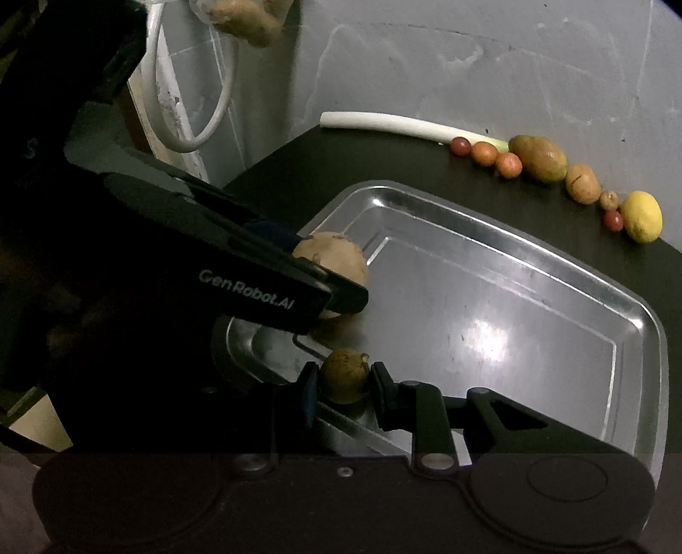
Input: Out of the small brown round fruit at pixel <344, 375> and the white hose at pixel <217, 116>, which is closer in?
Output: the small brown round fruit
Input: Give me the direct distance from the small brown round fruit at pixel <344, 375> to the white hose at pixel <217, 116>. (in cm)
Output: 45.6cm
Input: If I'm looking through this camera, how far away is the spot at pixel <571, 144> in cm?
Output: 25.8cm
